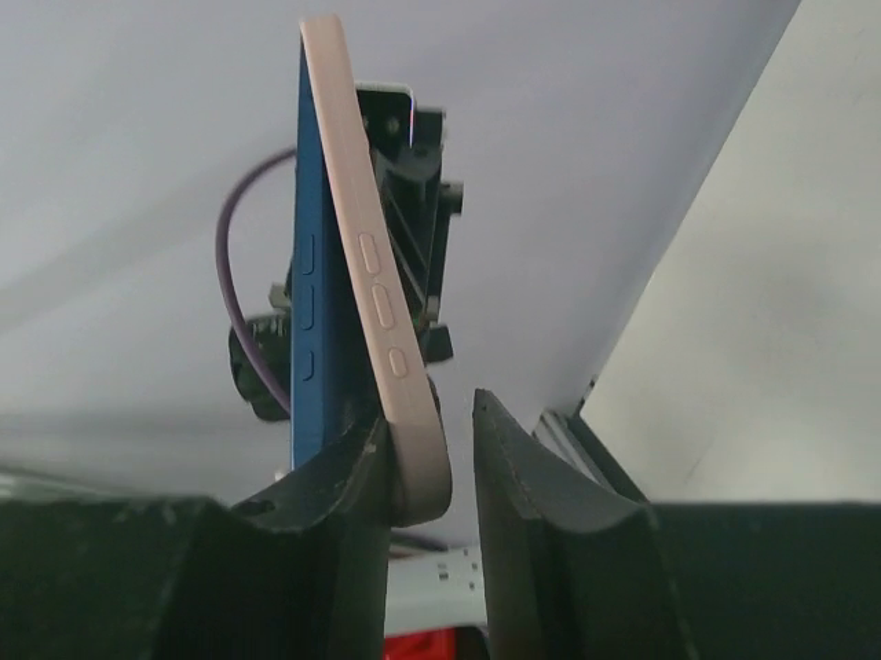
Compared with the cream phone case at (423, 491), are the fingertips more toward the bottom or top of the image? top
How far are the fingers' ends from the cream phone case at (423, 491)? approx. 1.4 in
